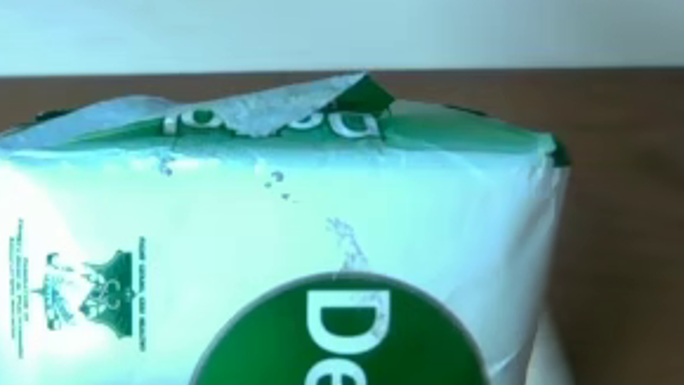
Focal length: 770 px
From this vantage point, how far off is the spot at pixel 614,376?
From the viewpoint of this photo, the spot at pixel 614,376 is 0.459 m away.
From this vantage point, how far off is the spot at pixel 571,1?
From the viewpoint of this photo, the spot at pixel 571,1 is 0.497 m away.
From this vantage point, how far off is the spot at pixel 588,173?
From the viewpoint of this photo, the spot at pixel 588,173 is 0.521 m away.
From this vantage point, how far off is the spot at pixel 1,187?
From the viewpoint of this photo, the spot at pixel 1,187 is 0.063 m away.
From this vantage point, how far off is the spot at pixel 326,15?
From the viewpoint of this photo, the spot at pixel 326,15 is 0.530 m away.
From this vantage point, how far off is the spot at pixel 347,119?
From the viewpoint of this photo, the spot at pixel 347,119 is 0.072 m away.
